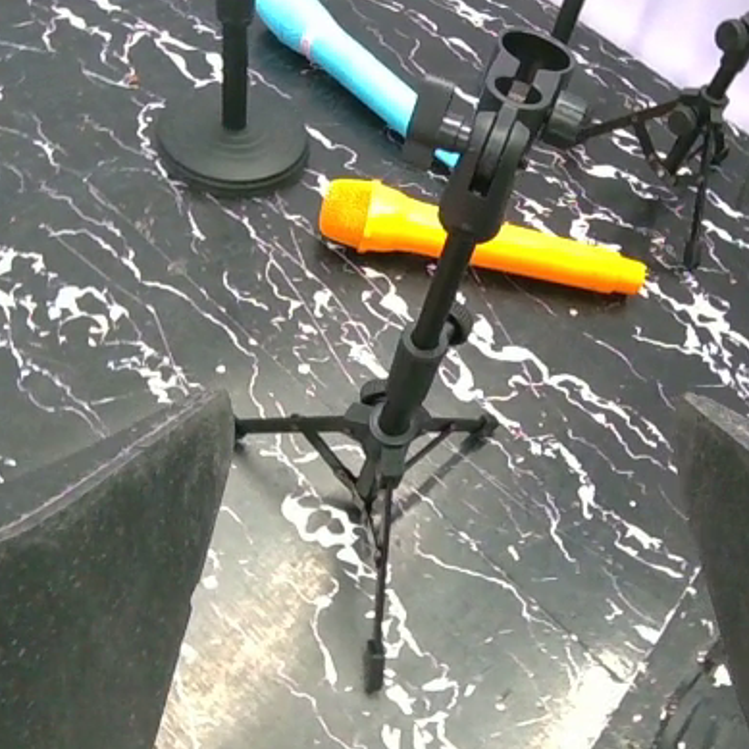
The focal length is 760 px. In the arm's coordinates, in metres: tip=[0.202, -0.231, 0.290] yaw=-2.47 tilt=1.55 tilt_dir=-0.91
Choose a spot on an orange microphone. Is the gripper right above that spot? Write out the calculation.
Orange microphone: at (366, 216)
Spot straight below the gripper: (310, 703)
Offset right in the picture ≈ -0.004 m
Offset up in the picture ≈ 0.280 m
Picture right, in the arm's axes = (cos(yaw), sin(yaw)) = (cos(-2.47), sin(-2.47)) = (-0.783, -0.622)
Picture up, in the arm's axes = (-sin(yaw), cos(yaw)) = (0.622, -0.783)
Move = offset right × picture right + offset up × picture up = -0.004 × (-0.783, -0.622) + 0.280 × (0.622, -0.783) = (0.177, -0.217) m
Goal = tip + move = (0.202, -0.231) + (0.177, -0.217) = (0.379, -0.448) m
Length of the move = √(0.177² + (-0.217)²) = 0.280 m
Lined up (within 0.02 m)? 0.280 ≥ 0.02, so no
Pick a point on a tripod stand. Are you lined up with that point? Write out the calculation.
Tripod stand: at (528, 72)
Spot straight below the gripper: (310, 703)
Offset right in the picture ≈ 0.025 m
Offset up in the picture ≈ 0.131 m
Picture right, in the arm's axes = (cos(yaw), sin(yaw)) = (cos(-2.47), sin(-2.47)) = (-0.783, -0.622)
Picture up, in the arm's axes = (-sin(yaw), cos(yaw)) = (0.622, -0.783)
Move = offset right × picture right + offset up × picture up = 0.025 × (-0.783, -0.622) + 0.131 × (0.622, -0.783) = (0.062, -0.118) m
Goal = tip + move = (0.202, -0.231) + (0.062, -0.118) = (0.264, -0.349) m
Length of the move = √(0.062² + (-0.118)²) = 0.133 m
Lined up (within 0.02 m)? 0.133 ≥ 0.02, so no
